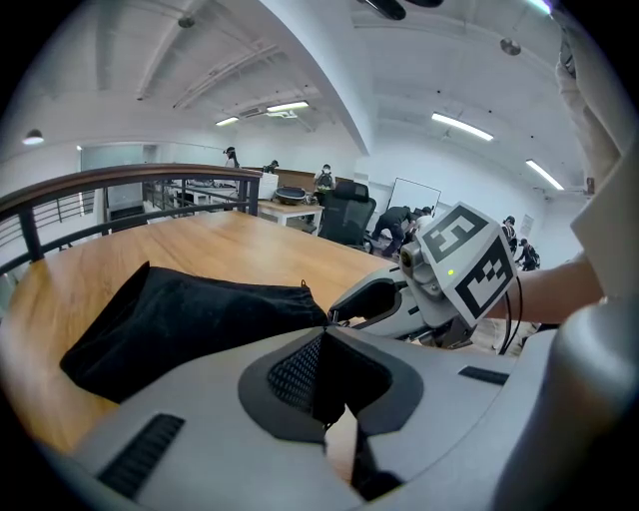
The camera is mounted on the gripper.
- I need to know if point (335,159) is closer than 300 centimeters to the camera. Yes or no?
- no
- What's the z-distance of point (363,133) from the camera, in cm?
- about 242 centimeters
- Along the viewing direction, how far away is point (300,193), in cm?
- about 159 centimeters
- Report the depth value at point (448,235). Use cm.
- about 11 centimeters
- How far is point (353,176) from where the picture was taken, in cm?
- about 392 centimeters
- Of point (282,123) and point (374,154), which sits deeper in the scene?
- point (282,123)
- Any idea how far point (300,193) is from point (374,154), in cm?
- about 319 centimeters
